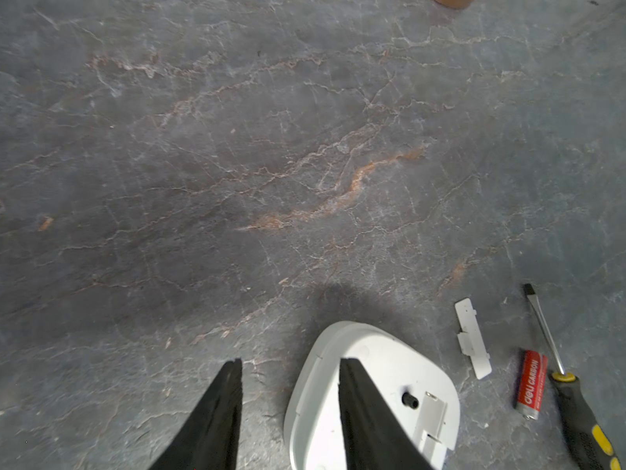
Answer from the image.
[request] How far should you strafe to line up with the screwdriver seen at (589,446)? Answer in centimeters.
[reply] right by 24.4
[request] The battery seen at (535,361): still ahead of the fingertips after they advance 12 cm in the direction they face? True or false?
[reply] false
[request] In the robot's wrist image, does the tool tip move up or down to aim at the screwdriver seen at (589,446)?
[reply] down
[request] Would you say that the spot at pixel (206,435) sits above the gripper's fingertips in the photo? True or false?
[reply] false
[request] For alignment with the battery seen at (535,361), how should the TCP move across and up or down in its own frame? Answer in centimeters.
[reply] right by 20.7 / down by 10.2
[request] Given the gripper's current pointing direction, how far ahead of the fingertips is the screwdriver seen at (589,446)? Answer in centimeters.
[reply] 5.1
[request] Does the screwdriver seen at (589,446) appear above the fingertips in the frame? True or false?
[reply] false
